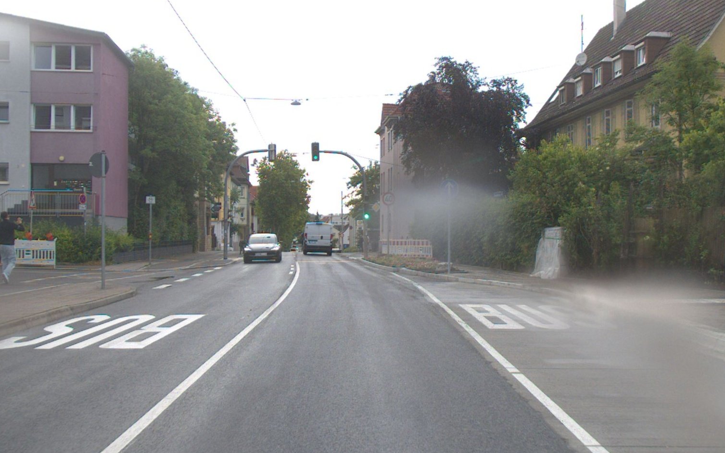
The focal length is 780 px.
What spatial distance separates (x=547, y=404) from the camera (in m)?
6.82

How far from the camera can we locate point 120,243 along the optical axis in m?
36.0

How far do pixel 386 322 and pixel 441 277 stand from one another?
12.2 meters

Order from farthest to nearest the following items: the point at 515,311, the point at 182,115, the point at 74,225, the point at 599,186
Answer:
the point at 182,115
the point at 74,225
the point at 599,186
the point at 515,311

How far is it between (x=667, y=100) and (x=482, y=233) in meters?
8.87

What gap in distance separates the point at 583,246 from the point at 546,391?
16.6 metres

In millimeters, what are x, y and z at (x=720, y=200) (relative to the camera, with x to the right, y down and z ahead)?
(8447, -586, 18166)

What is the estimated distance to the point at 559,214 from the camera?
970 inches

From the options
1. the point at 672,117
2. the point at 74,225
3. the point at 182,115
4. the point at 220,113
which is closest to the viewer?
the point at 672,117

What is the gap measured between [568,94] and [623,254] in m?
24.9

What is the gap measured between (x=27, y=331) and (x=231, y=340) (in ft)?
11.3

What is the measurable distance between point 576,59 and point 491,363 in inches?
1647

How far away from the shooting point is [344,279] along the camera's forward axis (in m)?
24.0

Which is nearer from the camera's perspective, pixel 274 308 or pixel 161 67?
pixel 274 308

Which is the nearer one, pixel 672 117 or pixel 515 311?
pixel 515 311

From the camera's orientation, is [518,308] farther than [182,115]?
No

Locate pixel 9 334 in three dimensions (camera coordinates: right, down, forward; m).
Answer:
(-5.10, 1.49, 11.34)

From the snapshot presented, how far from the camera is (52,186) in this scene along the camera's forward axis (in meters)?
36.4

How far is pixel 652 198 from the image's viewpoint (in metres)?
20.5

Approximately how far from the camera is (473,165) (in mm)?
41991

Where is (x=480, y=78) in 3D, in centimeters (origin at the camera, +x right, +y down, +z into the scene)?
(717, -860, 4717)

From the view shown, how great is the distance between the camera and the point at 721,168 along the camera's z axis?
707 inches

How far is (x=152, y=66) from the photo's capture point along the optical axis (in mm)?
43941
